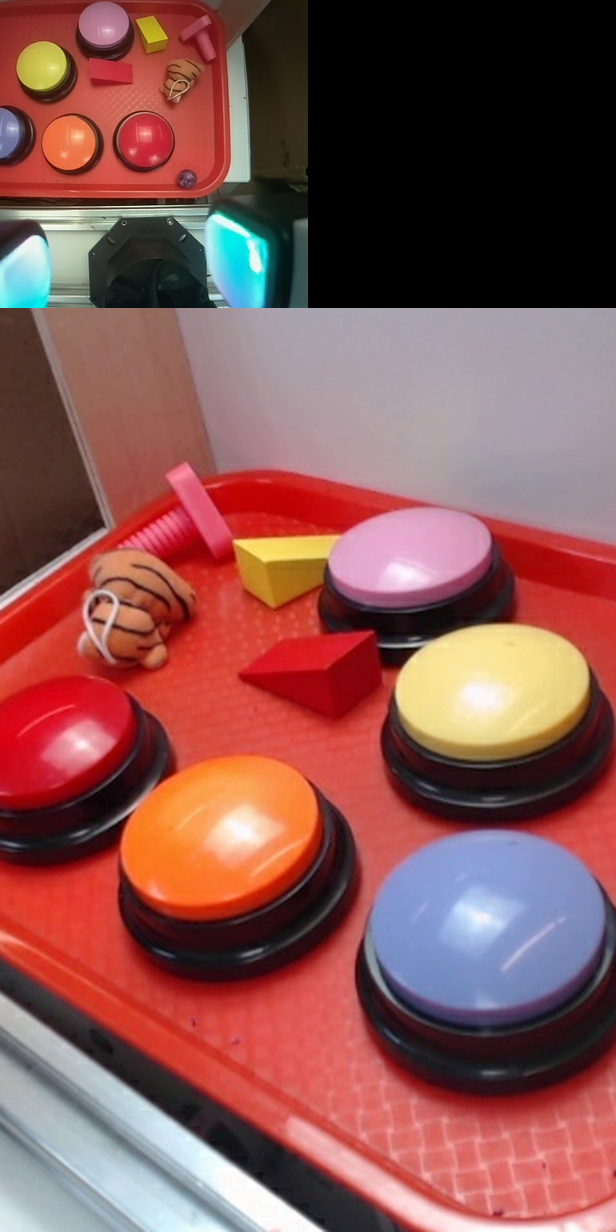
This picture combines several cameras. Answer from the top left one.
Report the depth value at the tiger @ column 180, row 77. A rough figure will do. 29 cm
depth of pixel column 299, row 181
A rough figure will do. 35 cm
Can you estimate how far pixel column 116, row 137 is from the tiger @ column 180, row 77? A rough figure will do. 12 cm
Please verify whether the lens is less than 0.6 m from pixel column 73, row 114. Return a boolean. true
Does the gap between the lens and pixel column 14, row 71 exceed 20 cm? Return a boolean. true
